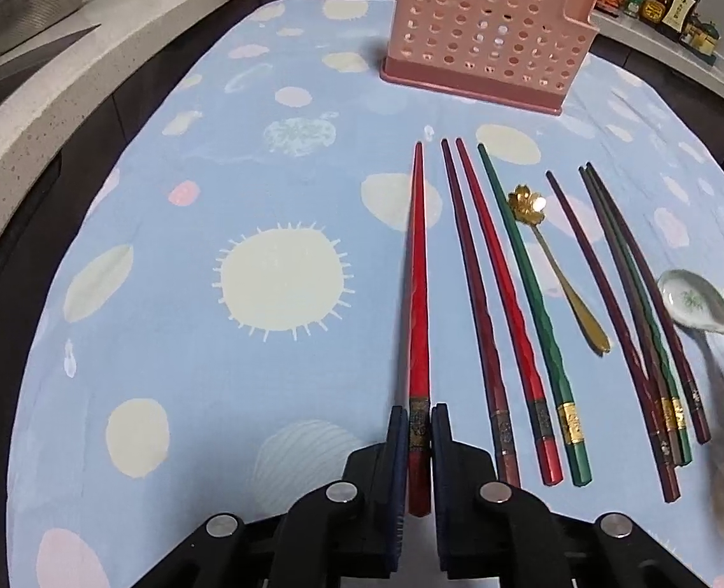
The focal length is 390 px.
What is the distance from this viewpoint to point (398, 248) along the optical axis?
20.7cm

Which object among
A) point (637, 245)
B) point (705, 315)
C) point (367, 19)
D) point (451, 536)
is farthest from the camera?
point (367, 19)

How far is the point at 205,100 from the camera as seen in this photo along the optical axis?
0.281 metres

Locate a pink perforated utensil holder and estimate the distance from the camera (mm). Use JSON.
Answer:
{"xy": [484, 29], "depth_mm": 266}

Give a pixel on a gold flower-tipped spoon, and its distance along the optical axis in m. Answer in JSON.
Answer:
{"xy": [552, 257], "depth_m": 0.214}

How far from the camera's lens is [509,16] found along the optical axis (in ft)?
0.833

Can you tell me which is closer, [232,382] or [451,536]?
[451,536]

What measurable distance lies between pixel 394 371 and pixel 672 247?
24.9cm

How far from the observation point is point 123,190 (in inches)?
8.59

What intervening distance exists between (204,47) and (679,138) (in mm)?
655

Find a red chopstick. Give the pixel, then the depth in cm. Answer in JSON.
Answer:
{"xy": [418, 282], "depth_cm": 18.7}

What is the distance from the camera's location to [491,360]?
0.561 ft

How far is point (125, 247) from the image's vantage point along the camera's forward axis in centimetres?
19.3

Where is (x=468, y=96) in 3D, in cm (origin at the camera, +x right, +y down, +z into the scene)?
(9.2, -18.4, 31.8)

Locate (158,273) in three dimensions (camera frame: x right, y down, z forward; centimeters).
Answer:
(-10.6, -1.2, 18.5)

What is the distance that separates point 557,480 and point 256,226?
0.194 meters

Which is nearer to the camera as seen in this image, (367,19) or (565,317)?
(565,317)

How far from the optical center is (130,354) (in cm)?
16.0

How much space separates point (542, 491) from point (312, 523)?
0.397 feet

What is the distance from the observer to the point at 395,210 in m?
0.222
